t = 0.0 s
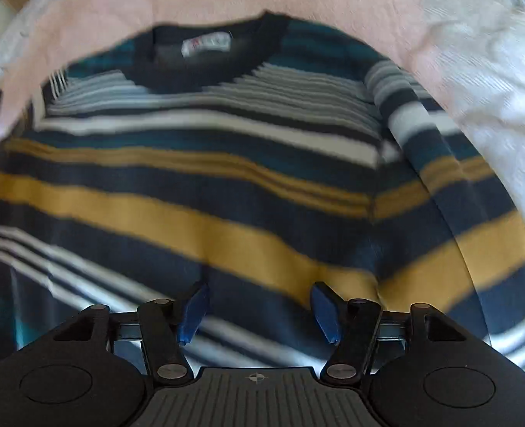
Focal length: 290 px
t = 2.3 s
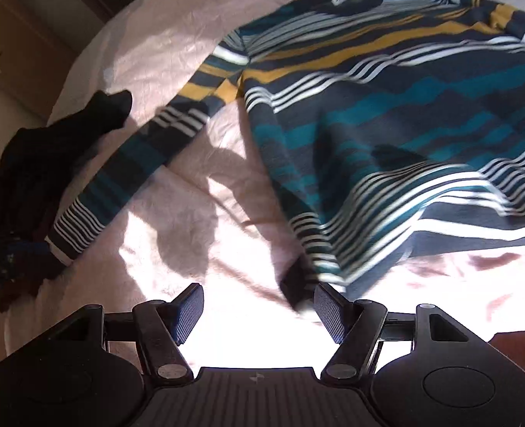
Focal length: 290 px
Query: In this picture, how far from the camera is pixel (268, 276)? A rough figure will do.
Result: approx. 227 millimetres
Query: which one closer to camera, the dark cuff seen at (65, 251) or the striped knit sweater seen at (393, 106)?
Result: the striped knit sweater
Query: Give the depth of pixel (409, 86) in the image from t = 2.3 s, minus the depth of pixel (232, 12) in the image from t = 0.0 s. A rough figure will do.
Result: -48 millimetres
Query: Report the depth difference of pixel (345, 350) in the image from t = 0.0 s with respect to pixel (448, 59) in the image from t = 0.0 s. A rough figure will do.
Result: approx. -162 millimetres
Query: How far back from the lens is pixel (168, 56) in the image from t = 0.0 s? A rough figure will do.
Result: approx. 282 millimetres
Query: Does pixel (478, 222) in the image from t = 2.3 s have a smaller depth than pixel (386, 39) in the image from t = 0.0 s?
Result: yes
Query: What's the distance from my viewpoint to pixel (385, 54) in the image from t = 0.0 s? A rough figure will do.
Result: approx. 241 millimetres
